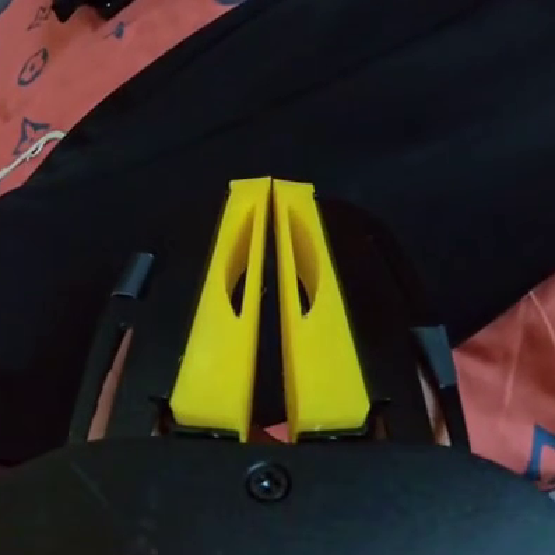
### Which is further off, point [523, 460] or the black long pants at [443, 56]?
The black long pants at [443, 56].

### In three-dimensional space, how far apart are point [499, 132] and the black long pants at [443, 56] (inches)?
Approximately 2.4 in.

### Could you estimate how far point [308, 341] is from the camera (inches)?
Approximately 3.1 in.

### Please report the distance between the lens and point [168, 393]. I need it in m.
Approximately 0.071 m.

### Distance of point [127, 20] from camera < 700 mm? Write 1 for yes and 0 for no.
1

